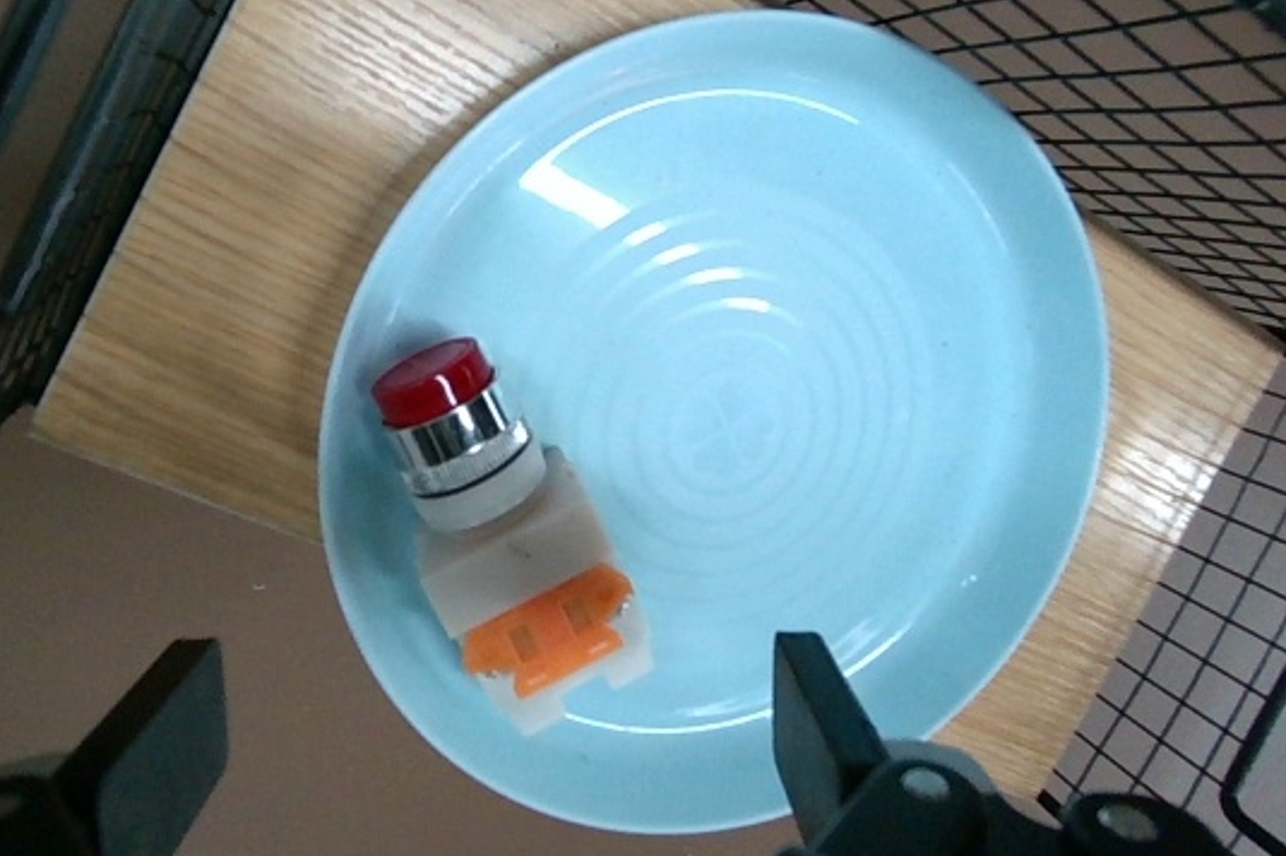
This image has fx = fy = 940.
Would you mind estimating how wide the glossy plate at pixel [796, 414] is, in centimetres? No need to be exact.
I'd say 18 centimetres.
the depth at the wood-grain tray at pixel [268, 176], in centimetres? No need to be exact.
Approximately 19 centimetres.
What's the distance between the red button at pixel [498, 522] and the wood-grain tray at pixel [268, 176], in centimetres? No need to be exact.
I'd say 8 centimetres.
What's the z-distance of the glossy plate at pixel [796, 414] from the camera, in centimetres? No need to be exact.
About 22 centimetres.
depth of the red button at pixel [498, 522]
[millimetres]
Approximately 182 millimetres.
